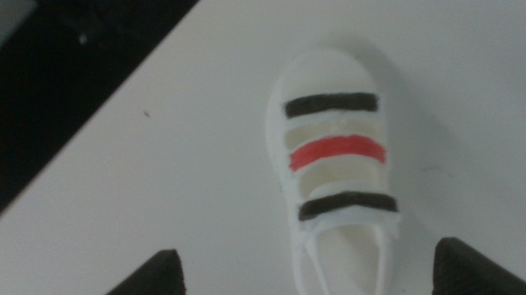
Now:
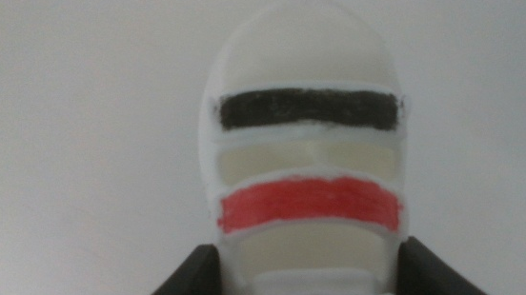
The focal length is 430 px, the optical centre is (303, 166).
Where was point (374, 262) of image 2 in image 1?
moved
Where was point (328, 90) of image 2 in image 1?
moved
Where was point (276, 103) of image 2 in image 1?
moved
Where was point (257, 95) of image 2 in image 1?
moved
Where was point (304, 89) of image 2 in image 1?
moved
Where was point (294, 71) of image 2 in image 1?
moved
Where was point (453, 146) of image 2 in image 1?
out of view
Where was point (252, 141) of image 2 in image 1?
moved
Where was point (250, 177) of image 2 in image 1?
moved
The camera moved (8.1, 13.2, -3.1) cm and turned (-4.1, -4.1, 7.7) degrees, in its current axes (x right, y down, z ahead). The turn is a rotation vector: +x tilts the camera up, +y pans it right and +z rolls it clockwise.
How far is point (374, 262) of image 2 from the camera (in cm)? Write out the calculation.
In image 1: it moved, so can't triangulate
Depth by eye ≈ 10.1 cm
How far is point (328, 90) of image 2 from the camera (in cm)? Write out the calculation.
In image 1: it moved, so can't triangulate
Depth by eye ≈ 10.0 cm
